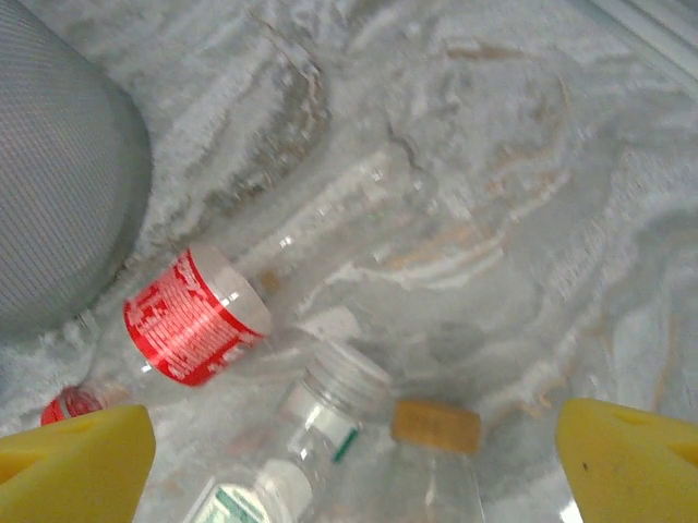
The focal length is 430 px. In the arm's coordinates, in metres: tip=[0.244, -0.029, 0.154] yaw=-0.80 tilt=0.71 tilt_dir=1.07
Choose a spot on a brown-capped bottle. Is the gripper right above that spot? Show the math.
Brown-capped bottle: at (436, 427)
Where the gripper would land: (420, 384)
Gap right in the image ≈ 0.010 m
Gap up in the image ≈ -0.017 m
Image right, in the arm's axes = (cos(yaw), sin(yaw)) = (cos(-0.80), sin(-0.80)) = (0.697, -0.717)
Image up, in the arm's axes = (-sin(yaw), cos(yaw)) = (0.717, 0.697)
Move = gap right · image right + gap up · image up = 0.010 · (0.697, -0.717) + (-0.017) · (0.717, 0.697) = (-0.005, -0.019) m
Target = tip + move = (0.244, -0.029) + (-0.005, -0.019) = (0.239, -0.048) m
Distance to move = √((-0.005)² + (-0.019)²) = 0.01965 m
Lined up (within 0.02 m)? 0.01965 < 0.02, so yes
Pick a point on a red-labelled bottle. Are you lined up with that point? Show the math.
Red-labelled bottle: at (196, 316)
Where the gripper would land: (420, 384)
Gap right in the image ≈ -0.093 m
Gap up in the image ≈ 0.035 m
Image right, in the arm's axes = (cos(yaw), sin(yaw)) = (cos(-0.80), sin(-0.80)) = (0.697, -0.717)
Image up, in the arm's axes = (-sin(yaw), cos(yaw)) = (0.717, 0.697)
Move = gap right · image right + gap up · image up = -0.093 · (0.697, -0.717) + 0.035 · (0.717, 0.697) = (-0.040, 0.091) m
Target = tip + move = (0.244, -0.029) + (-0.040, 0.091) = (0.204, 0.062) m
Distance to move = √((-0.040)² + 0.091²) = 0.099 m
Lined up (within 0.02 m)? 0.099 ≥ 0.02, so no
